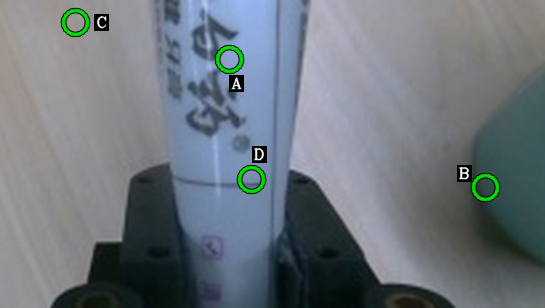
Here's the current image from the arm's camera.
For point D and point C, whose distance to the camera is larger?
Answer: Comparing how far point D and point C are from the camera, the farther is point C.
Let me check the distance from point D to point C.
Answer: In the real scene, point D and point C are separated by 16.8 centimetres, point to point.
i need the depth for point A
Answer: From the lens, point A is about 6.8 centimetres away.
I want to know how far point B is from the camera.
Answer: The z-distance from the camera to point B is 20.0 centimetres.
